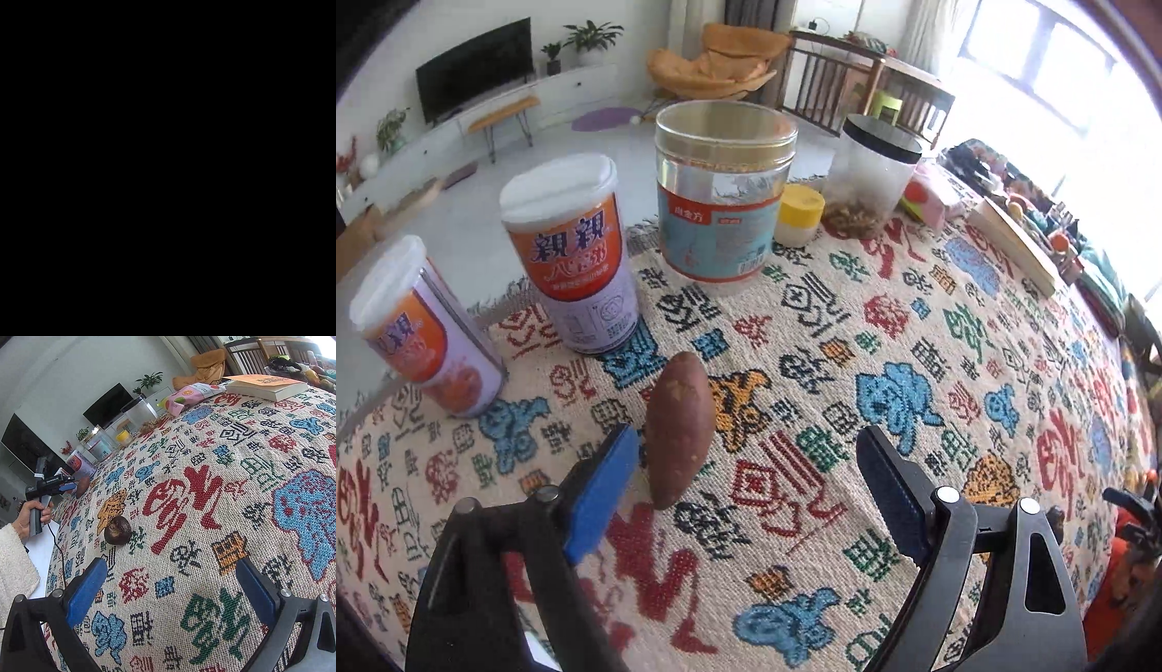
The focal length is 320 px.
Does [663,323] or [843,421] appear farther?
[663,323]

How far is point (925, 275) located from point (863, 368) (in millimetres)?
161

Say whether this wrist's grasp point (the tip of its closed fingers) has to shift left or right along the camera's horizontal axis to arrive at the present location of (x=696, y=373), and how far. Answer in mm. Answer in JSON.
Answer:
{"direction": "left", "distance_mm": 24}

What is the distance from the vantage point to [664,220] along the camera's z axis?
0.652 feet

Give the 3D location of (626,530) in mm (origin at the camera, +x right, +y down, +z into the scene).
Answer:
(-67, 107, 149)

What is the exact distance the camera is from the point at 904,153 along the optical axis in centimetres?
22.7

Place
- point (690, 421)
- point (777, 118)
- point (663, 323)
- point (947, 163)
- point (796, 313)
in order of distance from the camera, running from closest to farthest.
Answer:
point (690, 421)
point (777, 118)
point (663, 323)
point (796, 313)
point (947, 163)

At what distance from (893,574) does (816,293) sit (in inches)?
8.86

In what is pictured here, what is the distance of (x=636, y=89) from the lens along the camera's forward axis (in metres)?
1.73

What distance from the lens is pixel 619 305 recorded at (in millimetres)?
181

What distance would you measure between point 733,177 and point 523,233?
116 mm

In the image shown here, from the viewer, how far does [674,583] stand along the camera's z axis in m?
0.14

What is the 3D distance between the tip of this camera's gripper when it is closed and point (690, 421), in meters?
0.03

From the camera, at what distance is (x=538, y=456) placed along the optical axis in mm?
161

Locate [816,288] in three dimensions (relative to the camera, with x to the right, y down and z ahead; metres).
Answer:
(0.061, -0.047, 0.265)

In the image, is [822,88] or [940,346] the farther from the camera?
[822,88]

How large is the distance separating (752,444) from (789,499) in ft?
0.14

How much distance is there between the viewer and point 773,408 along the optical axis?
0.20 meters

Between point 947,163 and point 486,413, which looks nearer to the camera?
point 486,413

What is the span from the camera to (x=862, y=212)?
29.8 centimetres

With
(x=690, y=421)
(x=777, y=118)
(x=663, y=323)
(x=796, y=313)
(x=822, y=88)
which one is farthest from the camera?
(x=822, y=88)

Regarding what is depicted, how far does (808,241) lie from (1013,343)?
269mm

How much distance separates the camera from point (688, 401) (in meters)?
0.15

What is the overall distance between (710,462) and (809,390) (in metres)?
0.08

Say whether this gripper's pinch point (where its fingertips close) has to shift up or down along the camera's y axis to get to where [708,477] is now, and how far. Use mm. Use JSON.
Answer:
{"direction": "down", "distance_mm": 44}

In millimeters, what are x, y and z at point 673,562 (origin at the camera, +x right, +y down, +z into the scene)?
(-40, 122, 144)

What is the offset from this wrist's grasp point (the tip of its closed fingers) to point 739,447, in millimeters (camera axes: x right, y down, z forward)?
(-3, 29, 56)
